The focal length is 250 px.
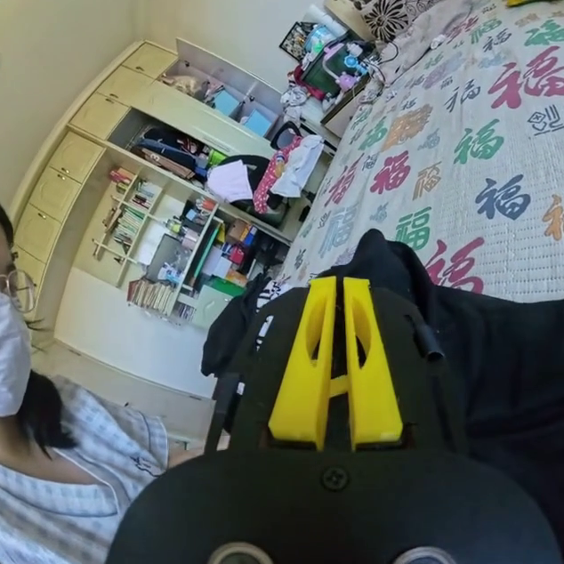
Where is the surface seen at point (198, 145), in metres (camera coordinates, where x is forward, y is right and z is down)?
(2.497, -0.973, -1.475)

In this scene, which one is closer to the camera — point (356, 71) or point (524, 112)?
point (524, 112)

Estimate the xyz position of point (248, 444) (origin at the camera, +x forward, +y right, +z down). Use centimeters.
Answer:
(5.8, -1.1, 4.2)

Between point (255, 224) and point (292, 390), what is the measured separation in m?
2.52

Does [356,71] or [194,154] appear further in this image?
[194,154]

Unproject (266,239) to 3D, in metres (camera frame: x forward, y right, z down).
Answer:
(2.543, -0.166, -0.429)

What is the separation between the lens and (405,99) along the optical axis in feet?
2.15

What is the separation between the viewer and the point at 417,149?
469 millimetres

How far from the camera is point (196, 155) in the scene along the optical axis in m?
2.47

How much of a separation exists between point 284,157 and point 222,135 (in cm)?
111.8

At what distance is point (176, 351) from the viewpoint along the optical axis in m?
2.86

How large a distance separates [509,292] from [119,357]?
11.083 ft

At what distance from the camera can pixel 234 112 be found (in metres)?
2.53

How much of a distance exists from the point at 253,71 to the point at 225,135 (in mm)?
738

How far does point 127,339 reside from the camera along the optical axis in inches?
104.48

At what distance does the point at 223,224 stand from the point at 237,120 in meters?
1.29

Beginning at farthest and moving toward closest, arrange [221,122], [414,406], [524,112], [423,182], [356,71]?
[221,122] > [356,71] > [423,182] > [524,112] > [414,406]

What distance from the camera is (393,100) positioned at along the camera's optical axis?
2.487 feet

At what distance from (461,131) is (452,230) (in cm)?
24.6

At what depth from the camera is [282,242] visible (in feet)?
8.50

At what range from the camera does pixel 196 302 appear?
2429 mm

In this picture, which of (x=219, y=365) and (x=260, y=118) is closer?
(x=219, y=365)

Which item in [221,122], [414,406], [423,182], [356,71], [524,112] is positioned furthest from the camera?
[221,122]
